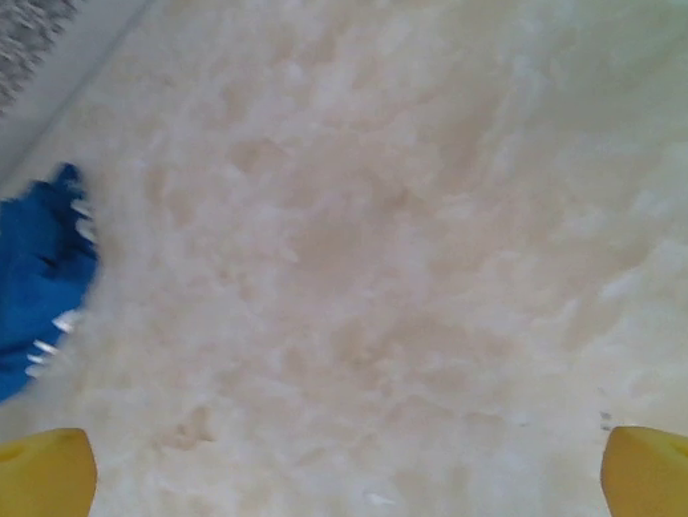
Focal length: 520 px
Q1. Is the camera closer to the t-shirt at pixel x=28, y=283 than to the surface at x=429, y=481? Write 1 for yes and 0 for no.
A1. 0

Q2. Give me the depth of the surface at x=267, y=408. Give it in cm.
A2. The surface at x=267, y=408 lies at roughly 31.9 cm from the camera.

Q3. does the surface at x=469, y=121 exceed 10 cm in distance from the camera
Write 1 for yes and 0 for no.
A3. 1

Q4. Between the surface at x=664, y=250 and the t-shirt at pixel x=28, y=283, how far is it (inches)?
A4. Going straight from the t-shirt at pixel x=28, y=283 to the surface at x=664, y=250 covers 20.6 in.

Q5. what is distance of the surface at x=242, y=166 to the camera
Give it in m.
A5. The camera is separated from the surface at x=242, y=166 by 0.379 m.

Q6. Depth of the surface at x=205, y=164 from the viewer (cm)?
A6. Measured from the camera, the surface at x=205, y=164 is 41.2 cm away.

